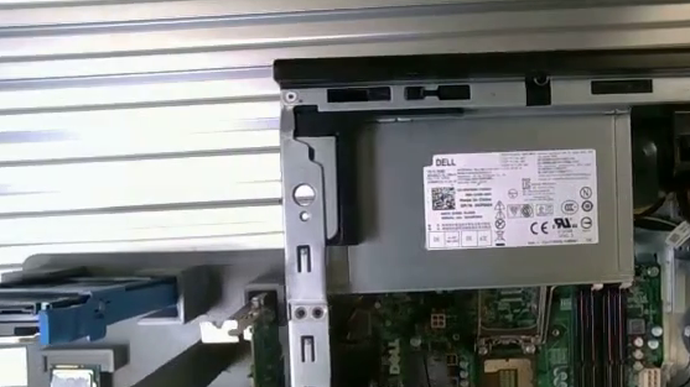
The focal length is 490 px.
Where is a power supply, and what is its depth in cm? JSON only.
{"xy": [487, 208], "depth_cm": 22.0}
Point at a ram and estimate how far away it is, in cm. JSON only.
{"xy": [598, 352], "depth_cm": 36.2}
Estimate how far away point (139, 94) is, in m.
0.373
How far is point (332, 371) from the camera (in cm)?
21.0
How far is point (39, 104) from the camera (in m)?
0.373
